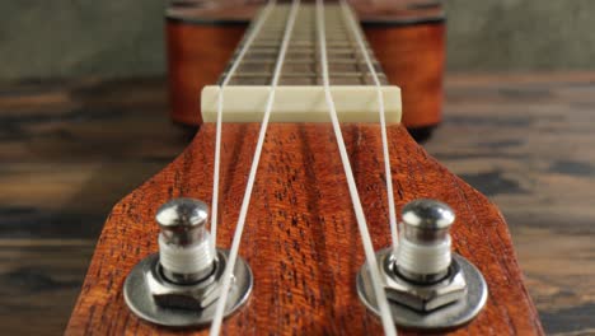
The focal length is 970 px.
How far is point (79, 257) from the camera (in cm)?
24.7
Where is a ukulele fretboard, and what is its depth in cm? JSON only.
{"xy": [304, 52], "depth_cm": 24.4}
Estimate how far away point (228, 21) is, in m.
0.32
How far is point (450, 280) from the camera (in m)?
0.12
